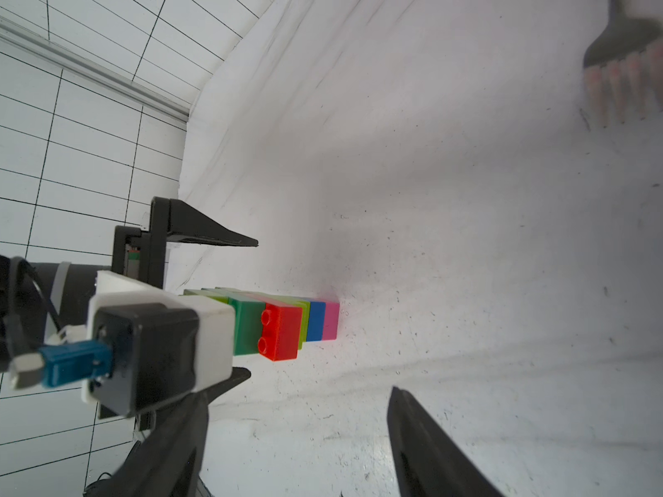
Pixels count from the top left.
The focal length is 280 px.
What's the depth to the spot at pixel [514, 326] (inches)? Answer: Roughly 6.9 inches.
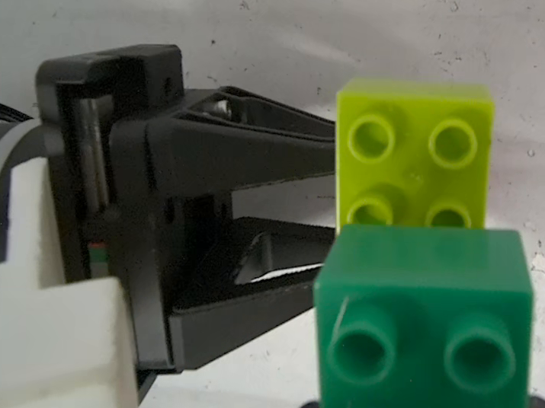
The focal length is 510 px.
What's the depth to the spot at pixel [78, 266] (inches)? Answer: Roughly 6.5 inches.
